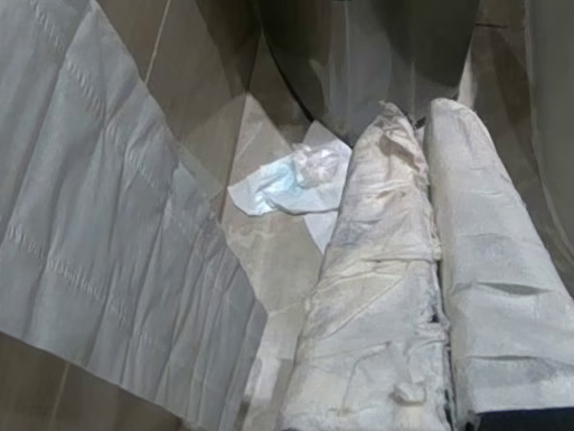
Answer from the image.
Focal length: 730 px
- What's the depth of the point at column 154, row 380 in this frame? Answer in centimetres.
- 31.9 cm.
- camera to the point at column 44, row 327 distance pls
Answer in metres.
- 0.213 m.
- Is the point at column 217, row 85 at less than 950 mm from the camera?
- Yep.
